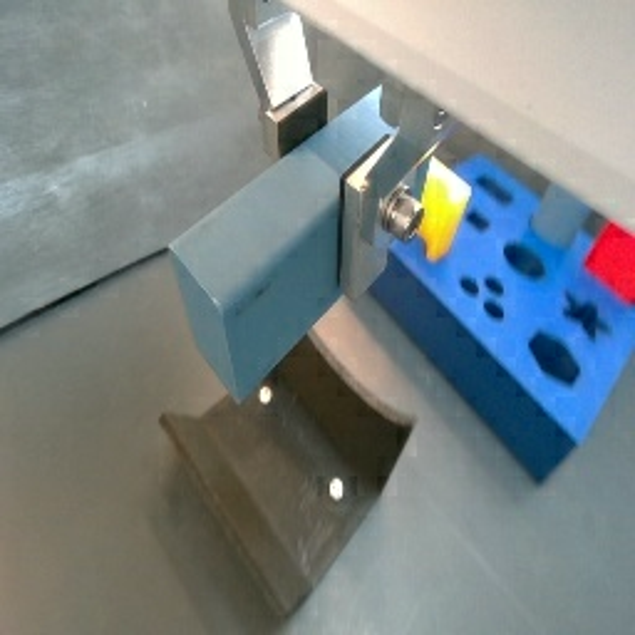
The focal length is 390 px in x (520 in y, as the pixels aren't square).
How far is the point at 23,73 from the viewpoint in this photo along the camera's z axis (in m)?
0.31

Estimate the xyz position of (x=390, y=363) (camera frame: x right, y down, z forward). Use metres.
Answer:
(0.073, 0.031, 0.353)

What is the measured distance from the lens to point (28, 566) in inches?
8.81

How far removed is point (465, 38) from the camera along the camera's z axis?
0.214ft

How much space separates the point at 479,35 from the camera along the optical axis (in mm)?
64

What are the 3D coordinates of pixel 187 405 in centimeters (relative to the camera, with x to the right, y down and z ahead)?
(-9.4, 5.1, 29.6)

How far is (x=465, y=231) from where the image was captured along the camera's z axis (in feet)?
1.30

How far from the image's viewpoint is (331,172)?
0.13m

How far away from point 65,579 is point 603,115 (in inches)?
11.20

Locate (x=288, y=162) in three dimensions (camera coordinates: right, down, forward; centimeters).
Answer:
(-0.7, -4.0, 13.2)

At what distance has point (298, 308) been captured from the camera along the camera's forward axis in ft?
0.44

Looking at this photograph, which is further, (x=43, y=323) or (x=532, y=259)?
(x=532, y=259)

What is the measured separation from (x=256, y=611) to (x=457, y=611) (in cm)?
13.0

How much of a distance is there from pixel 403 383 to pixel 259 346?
243 millimetres

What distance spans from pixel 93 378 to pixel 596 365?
1.338 ft

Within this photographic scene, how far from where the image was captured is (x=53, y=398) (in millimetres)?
281

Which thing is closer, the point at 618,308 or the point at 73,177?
the point at 73,177

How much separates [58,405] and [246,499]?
5.88 inches

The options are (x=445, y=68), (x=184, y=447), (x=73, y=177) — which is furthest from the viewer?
(x=73, y=177)

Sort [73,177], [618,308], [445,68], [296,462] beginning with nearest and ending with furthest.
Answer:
[445,68] < [296,462] < [73,177] < [618,308]

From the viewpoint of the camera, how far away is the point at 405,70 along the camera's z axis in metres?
0.07
